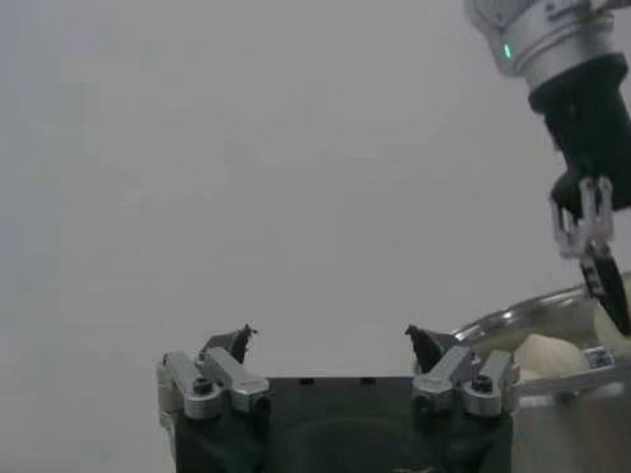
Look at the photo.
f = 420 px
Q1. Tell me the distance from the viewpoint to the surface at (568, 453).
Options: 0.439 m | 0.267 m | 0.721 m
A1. 0.267 m

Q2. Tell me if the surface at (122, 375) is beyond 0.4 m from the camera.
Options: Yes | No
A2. Yes

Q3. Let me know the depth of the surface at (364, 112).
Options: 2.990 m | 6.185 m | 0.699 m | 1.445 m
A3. 0.699 m

